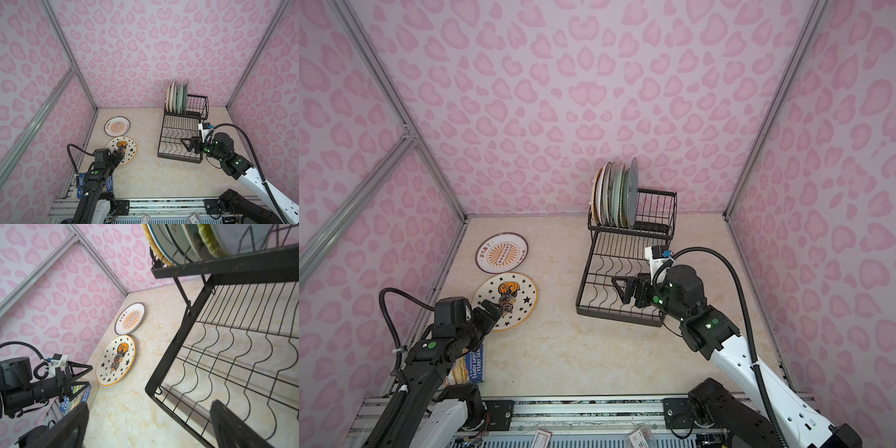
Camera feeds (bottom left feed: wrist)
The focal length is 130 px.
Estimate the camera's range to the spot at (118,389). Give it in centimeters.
46.2 centimeters
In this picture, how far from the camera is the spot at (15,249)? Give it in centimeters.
52.0 centimeters
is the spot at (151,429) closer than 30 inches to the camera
Yes
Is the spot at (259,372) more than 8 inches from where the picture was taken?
Yes
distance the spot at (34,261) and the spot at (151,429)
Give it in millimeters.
793 millimeters
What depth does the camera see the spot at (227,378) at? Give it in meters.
0.291 meters
